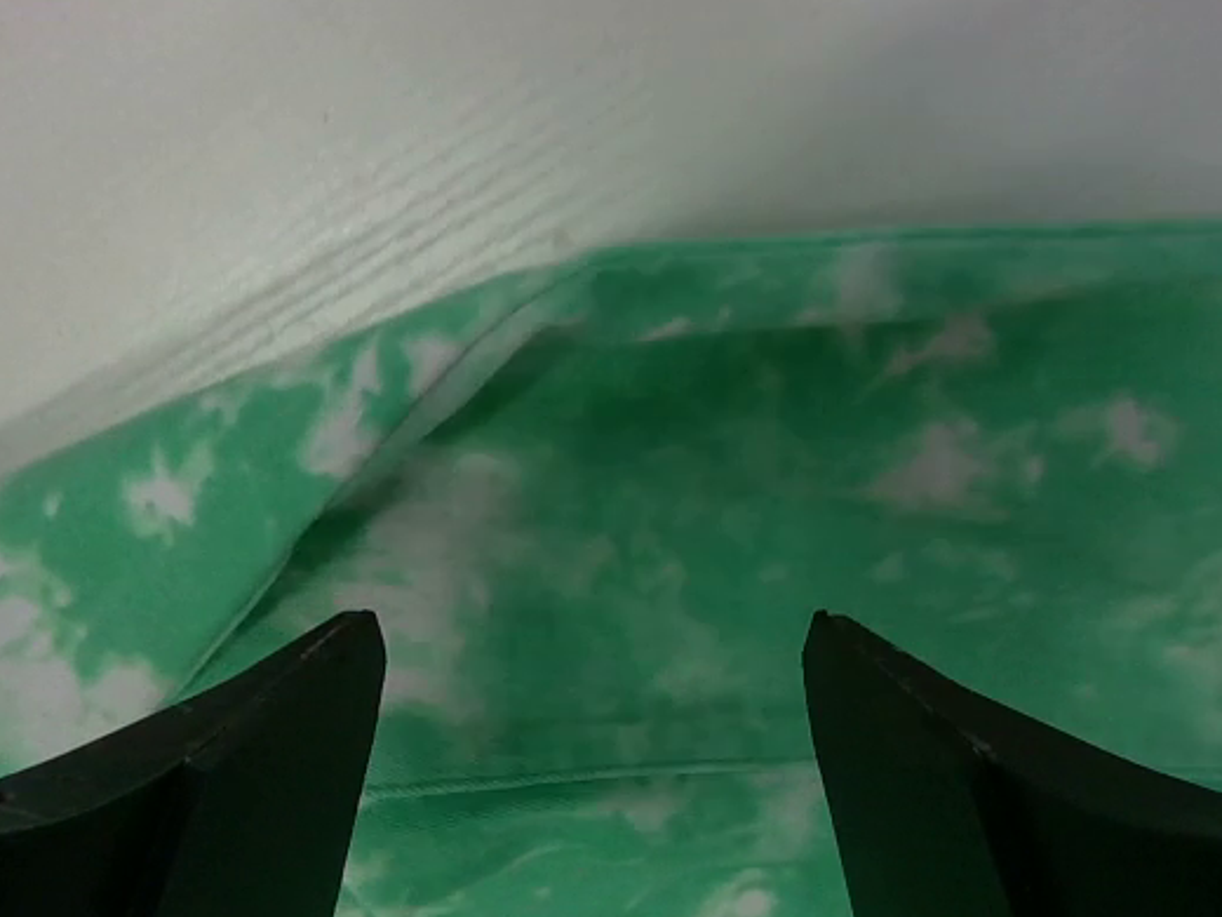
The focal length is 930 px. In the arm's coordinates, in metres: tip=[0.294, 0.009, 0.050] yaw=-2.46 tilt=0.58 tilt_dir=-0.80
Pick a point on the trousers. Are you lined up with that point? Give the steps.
Trousers: at (835, 466)
Going straight down, the gripper lands at: (605, 550)
Gap right in the picture ≈ 0.046 m
Gap up in the picture ≈ 0.017 m
Picture right, in the arm's axes = (cos(yaw), sin(yaw)) = (cos(-2.46), sin(-2.46)) = (-0.777, -0.630)
Picture up, in the arm's axes = (-sin(yaw), cos(yaw)) = (0.630, -0.777)
Move = gap right × picture right + gap up × picture up = 0.046 × (-0.777, -0.630) + 0.017 × (0.630, -0.777) = (-0.025, -0.042) m
New position = tip + move = (0.294, 0.009) + (-0.025, -0.042) = (0.269, -0.033) m
Distance to move = √((-0.025)² + (-0.042)²) = 0.049 m
Lined up (within 0.02 m)? 0.049 ≥ 0.02, so no
